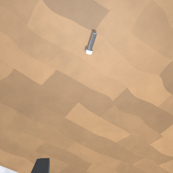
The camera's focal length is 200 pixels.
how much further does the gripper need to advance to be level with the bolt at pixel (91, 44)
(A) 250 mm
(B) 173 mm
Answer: A
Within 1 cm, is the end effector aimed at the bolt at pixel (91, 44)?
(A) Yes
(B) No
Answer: B
